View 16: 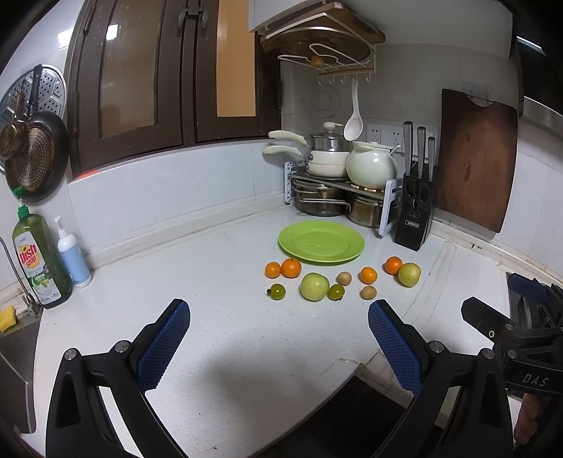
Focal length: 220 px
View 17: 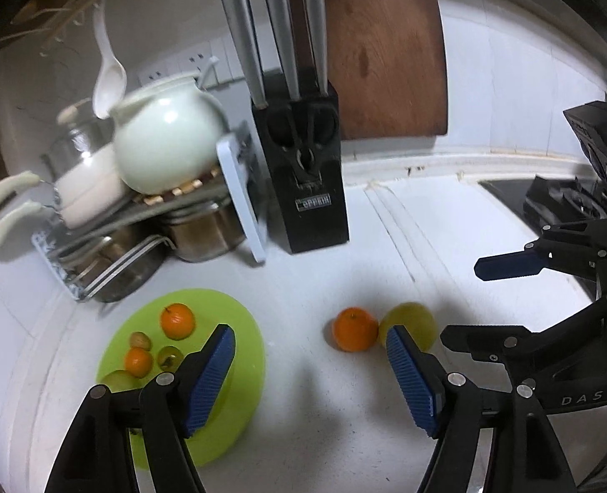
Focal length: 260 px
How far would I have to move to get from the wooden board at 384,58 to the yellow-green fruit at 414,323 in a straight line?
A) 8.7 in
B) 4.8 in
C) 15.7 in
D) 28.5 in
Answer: C
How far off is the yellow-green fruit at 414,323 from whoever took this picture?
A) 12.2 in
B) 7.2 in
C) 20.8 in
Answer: B
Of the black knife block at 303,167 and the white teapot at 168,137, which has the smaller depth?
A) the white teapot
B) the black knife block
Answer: A
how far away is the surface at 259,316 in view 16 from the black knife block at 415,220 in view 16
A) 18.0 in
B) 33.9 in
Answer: A
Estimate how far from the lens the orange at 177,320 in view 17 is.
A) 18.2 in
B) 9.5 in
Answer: B
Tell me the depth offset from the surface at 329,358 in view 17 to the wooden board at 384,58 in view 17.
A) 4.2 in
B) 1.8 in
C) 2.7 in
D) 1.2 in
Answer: A
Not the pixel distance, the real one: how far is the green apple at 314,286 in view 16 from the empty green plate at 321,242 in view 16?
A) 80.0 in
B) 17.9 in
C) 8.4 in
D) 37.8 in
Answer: C
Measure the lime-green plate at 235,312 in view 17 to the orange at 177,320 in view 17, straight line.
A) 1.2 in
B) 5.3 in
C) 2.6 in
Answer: C
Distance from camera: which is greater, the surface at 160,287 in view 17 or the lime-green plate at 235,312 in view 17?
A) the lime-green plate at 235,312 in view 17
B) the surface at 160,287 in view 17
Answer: B
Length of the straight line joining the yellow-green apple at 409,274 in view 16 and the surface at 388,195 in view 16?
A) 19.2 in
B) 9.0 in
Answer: B
